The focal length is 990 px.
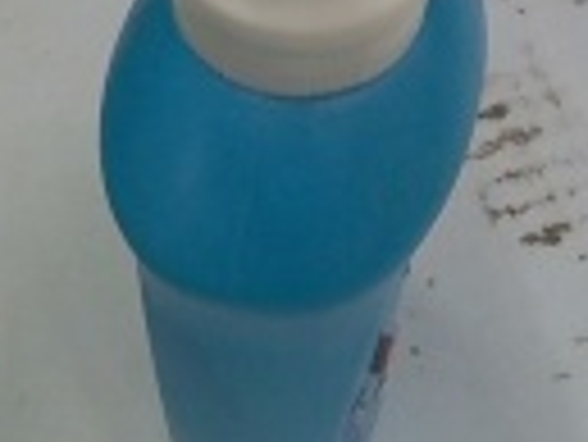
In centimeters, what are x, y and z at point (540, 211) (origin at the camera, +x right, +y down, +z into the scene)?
(7.5, -0.3, 30.7)

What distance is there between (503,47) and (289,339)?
21.8 centimetres

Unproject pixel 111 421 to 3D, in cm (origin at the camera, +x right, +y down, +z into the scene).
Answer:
(-5.0, 5.4, 27.4)

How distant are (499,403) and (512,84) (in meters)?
0.107

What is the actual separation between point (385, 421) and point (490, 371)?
3.3cm

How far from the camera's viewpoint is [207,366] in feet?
0.520

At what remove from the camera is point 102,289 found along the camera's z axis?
291mm

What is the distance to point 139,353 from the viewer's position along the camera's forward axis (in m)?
0.283

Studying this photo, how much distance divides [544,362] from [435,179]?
0.550 feet

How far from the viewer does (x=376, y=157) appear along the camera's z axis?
124mm

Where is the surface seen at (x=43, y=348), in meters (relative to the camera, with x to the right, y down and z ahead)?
(-0.071, 0.036, 0.283)

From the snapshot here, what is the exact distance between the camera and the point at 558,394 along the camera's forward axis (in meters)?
0.282

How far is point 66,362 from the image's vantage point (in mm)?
281

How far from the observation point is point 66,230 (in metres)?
0.299

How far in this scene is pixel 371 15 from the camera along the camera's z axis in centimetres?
10.9

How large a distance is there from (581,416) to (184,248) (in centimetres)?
18.4

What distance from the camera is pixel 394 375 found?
0.928 ft

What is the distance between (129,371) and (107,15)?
0.126 meters
